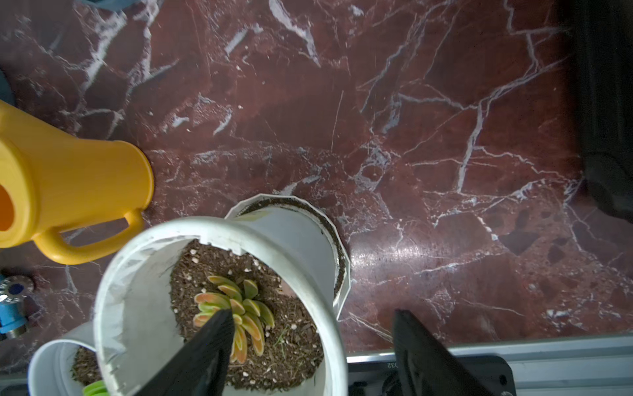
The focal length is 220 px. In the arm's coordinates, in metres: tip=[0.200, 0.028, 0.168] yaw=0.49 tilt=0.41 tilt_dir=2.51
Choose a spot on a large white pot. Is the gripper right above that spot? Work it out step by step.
Large white pot: pixel (130, 294)
Spot straight below the gripper: (320, 293)
Offset right in the picture ≈ -0.137 m
Offset up in the picture ≈ -0.021 m
Picture right, in the arm's axes = (cos(yaw), sin(yaw)) = (cos(0.49), sin(0.49)) = (0.882, 0.471)
Picture up, in the arm's axes = (-sin(yaw), cos(yaw)) = (-0.471, 0.882)
Move = offset right × picture right + offset up × picture up = -0.137 × (0.882, 0.471) + (-0.021) × (-0.471, 0.882) = (-0.111, -0.083) m
Goal = tip + move = (0.200, 0.028) + (-0.111, -0.083) = (0.089, -0.055) m
Length of the move = √((-0.111)² + (-0.083)²) = 0.139 m
Lined up (within 0.02 m)? 0.139 ≥ 0.02, so no
